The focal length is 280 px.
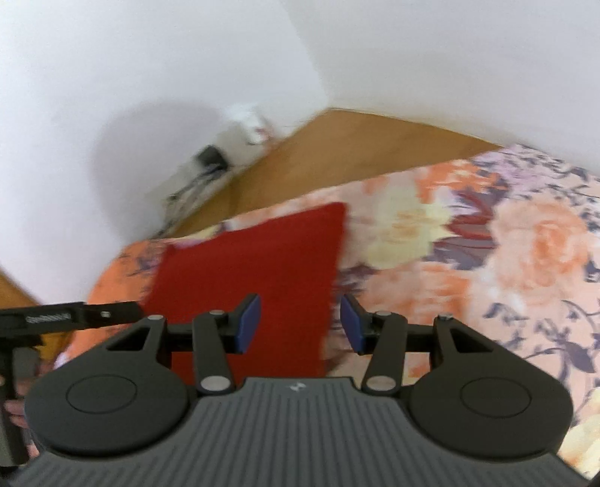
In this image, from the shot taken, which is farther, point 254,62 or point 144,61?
point 254,62

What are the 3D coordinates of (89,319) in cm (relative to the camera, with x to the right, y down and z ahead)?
(-15.8, 6.4, 16.1)

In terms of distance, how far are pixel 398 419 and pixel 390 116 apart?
0.524 metres

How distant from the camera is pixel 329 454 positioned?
0.120ft

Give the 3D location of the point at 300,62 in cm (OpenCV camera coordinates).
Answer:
(0.3, -36.1, 51.2)

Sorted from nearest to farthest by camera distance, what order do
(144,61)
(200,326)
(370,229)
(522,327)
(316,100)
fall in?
1. (200,326)
2. (522,327)
3. (370,229)
4. (144,61)
5. (316,100)

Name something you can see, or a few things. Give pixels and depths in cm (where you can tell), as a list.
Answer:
- red knitted garment (255, 263)
- bedspread (487, 244): 23.7 cm

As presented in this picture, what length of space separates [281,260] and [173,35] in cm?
42.6

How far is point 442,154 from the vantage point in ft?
1.174

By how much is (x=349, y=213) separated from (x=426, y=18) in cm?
29.1

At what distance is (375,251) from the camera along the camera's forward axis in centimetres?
29.0

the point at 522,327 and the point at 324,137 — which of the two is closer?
the point at 522,327

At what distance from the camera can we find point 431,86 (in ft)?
1.141

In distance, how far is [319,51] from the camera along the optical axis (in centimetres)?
47.0

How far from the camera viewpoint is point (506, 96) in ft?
0.834

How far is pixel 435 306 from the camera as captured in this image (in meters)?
0.225

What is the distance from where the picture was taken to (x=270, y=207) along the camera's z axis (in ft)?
1.290

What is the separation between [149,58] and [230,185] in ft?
0.968
